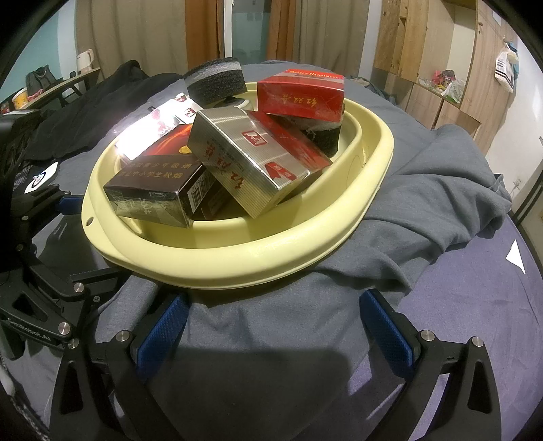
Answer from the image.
Query: In terms of distance to the camera, which is greater: the dark brown carton at [152, 189] or the small red box at [301, 96]?
Result: small red box
Query: Is the silver carton at [251, 159] nearer to the point the photo was taken from than the rumpled grey garment at [441, 203]? (Y/N)
Result: Y
Query: Estimate the extra distance from the camera to the spot at [153, 122] compared with the pale yellow basin at [271, 251]. [mm] Roughly is fine. Just the number.
Result: 67
